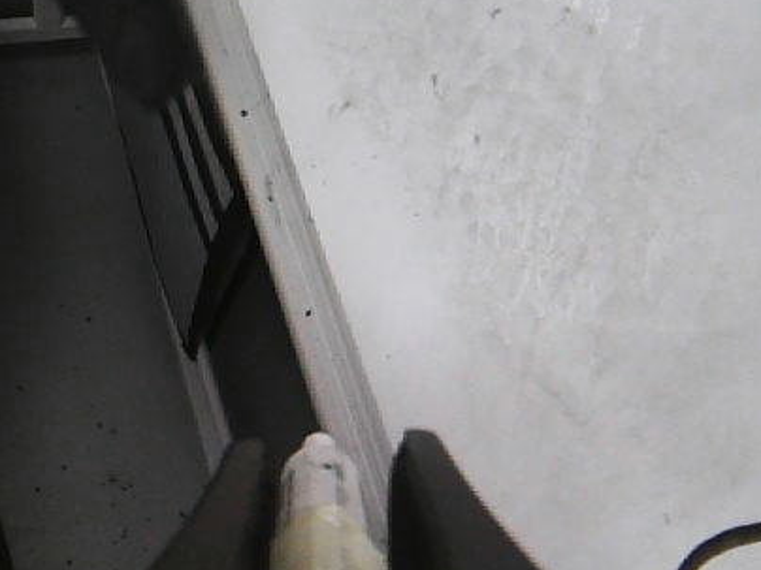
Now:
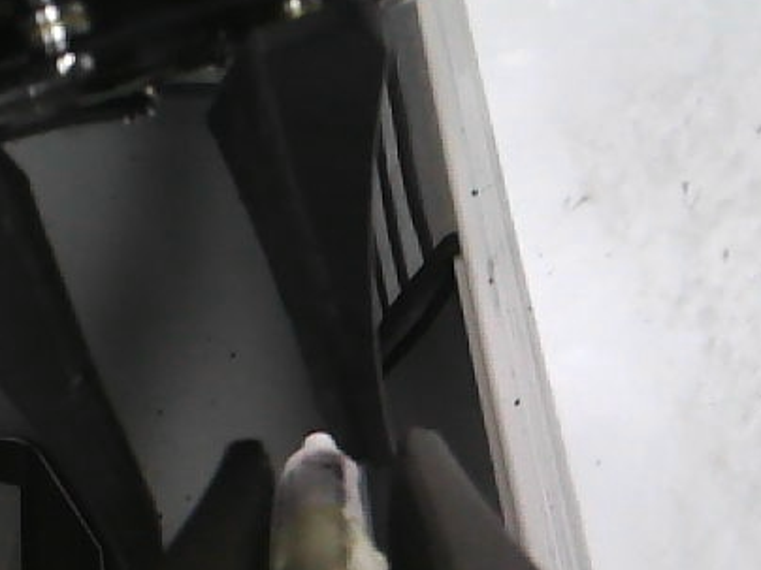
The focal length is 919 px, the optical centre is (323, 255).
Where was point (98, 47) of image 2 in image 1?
moved
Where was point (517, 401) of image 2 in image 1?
[308, 312]
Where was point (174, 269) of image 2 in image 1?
[6, 236]
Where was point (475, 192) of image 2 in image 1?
[245, 113]
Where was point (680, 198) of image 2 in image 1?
[433, 91]
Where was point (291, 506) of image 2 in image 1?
on the gripper
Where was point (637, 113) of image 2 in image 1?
[385, 12]
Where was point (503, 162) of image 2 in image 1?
[269, 79]
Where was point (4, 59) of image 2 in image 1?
moved
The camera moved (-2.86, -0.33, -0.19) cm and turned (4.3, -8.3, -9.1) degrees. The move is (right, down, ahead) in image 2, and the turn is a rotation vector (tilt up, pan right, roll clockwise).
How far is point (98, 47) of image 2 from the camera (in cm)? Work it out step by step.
Match in image 1: it moved, so can't triangulate
Depth by eye ≈ 12.6 cm
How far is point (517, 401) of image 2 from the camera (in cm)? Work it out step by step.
Match in image 1: (308, 312)
Lens distortion: small
With the camera's turn undone = (308, 312) rotated by (-4.3, 8.3, 9.1) degrees = (427, 390)
Disparity in x = 427 - 517 = -90 px
Pixels from centre = 427 - 323 = 104 px
Depth = (focal length · move right - pixels from centre · move ahead) / disparity = (919 · (-2.86) - 104 · (-0.19)) / (-90) = (-2628.34 - (-19.76)) / (-90) = -2608.58 / (-90) = 29.0 cm
